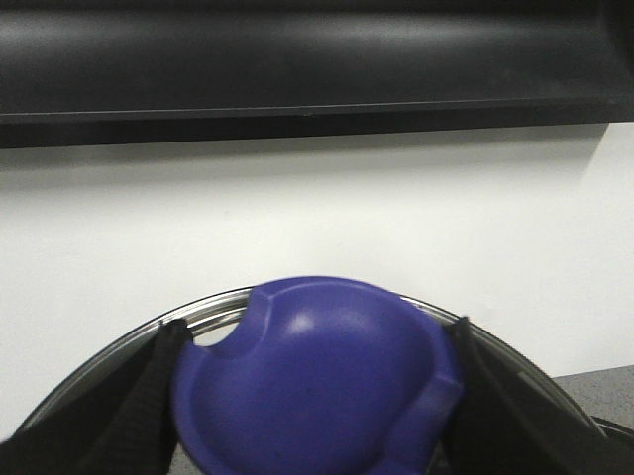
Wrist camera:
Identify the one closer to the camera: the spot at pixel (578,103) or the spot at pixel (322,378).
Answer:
spot at pixel (322,378)
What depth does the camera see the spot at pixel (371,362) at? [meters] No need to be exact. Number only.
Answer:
0.11
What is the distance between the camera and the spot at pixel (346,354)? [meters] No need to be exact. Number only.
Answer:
0.11
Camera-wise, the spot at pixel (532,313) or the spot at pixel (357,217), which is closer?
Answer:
spot at pixel (357,217)
